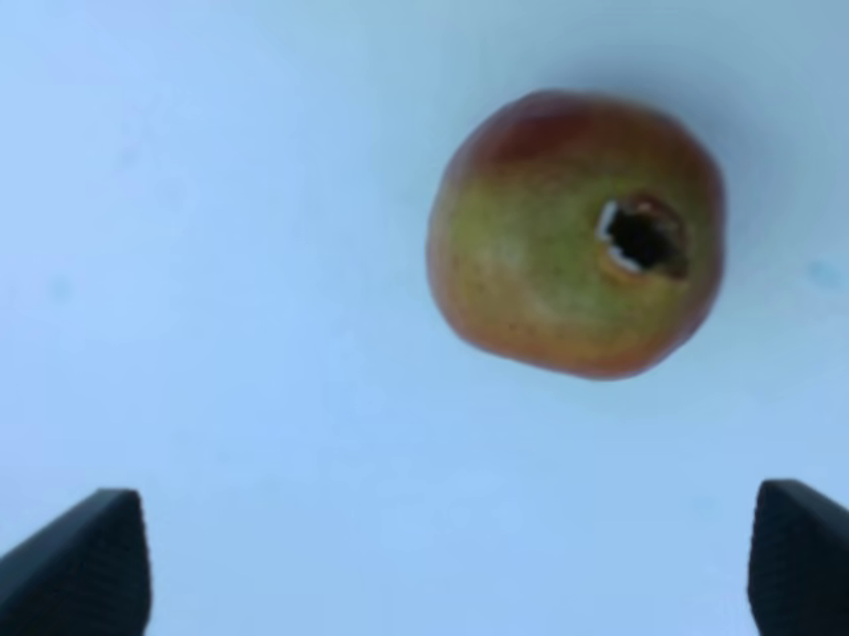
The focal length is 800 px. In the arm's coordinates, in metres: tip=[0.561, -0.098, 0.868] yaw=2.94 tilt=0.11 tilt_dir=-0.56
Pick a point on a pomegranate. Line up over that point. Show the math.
Pomegranate: pixel (581, 232)
Spot straight below the gripper: (474, 330)
Gap right in the image ≈ 0.024 m
Gap up in the image ≈ 0.027 m
Image right, in the arm's axes = (cos(yaw), sin(yaw)) = (cos(2.94), sin(2.94)) = (-0.980, 0.200)
Image up, in the arm's axes = (-sin(yaw), cos(yaw)) = (-0.200, -0.980)
Move = gap right × image right + gap up × image up = 0.024 × (-0.980, 0.200) + 0.027 × (-0.200, -0.980) = (-0.029, -0.022) m
Goal = tip + move = (0.561, -0.098) + (-0.029, -0.022) = (0.532, -0.120) m
Distance to move = √((-0.029)² + (-0.022)²) = 0.036 m
Lined up to begin with (within 0.02 m)? 0.036 ≥ 0.02, so no
